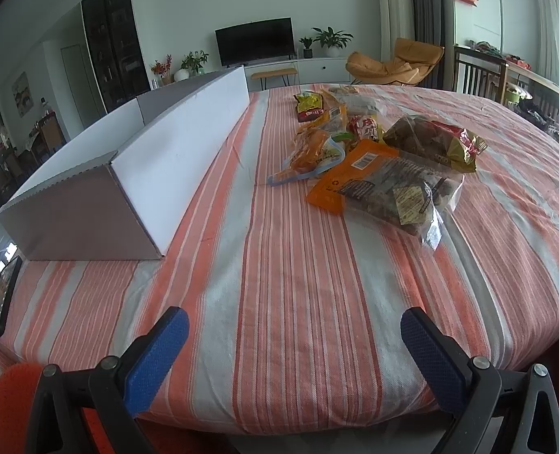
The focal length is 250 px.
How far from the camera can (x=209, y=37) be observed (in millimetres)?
2271

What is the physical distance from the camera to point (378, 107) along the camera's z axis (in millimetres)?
397

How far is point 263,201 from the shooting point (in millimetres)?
252

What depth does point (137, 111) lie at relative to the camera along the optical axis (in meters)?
0.546

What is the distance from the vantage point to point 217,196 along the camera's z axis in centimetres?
27.2

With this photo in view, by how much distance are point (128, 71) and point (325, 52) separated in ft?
8.087

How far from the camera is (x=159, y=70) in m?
2.450

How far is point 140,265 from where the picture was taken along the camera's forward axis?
209mm

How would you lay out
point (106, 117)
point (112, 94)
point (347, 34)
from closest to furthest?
1. point (106, 117)
2. point (347, 34)
3. point (112, 94)

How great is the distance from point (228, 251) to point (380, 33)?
3.292 m

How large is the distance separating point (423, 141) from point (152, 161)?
0.279m

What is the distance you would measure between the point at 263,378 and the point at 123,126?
24.92 inches

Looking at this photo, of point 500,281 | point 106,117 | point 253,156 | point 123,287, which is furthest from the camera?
point 106,117

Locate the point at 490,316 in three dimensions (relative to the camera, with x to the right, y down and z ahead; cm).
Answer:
(14.6, 6.1, 12.0)

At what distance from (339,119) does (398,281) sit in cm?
24.5

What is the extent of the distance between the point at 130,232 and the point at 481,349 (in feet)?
0.916

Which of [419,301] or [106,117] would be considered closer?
[419,301]

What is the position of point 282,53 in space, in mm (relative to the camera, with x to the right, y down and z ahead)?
(6, -2037, 2436)

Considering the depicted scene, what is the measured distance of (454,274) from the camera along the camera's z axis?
0.153 metres

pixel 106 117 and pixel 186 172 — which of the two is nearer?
pixel 186 172

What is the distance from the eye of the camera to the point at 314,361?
0.428ft

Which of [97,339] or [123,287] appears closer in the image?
[97,339]

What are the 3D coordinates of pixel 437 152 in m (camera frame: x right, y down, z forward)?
(0.173, -0.085, 0.228)
